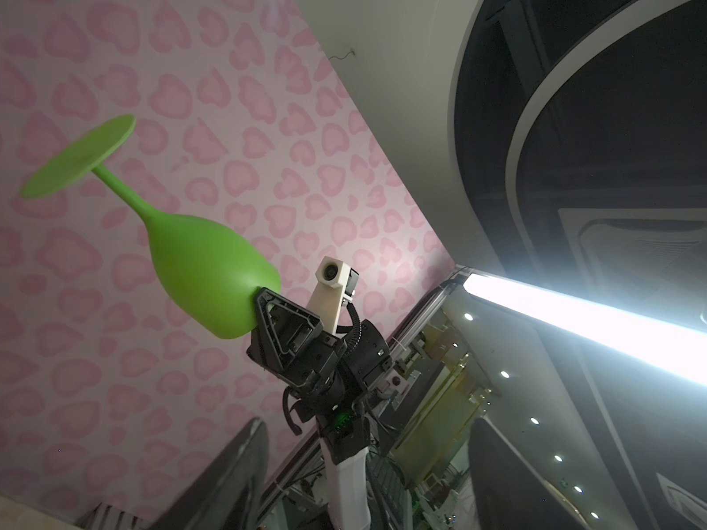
> Which is closer to the camera if you compare the surface at x=388, y=225 and the long strip light at x=641, y=335?
The long strip light at x=641, y=335 is closest.
> Guess how far the surface at x=161, y=141 is from the lens. (Unit: cm)
Its depth is about 57.3 centimetres.
> What is the distance between the camera and the ceiling vent at x=669, y=247 in cm?
About 156.2 centimetres.
> Say the depth of the surface at x=119, y=459. (Unit: cm)
It's 62.4 centimetres away.
> As seen in the photo, which lies farther from the camera: the surface at x=673, y=246 or the surface at x=533, y=494?
I think the surface at x=673, y=246.
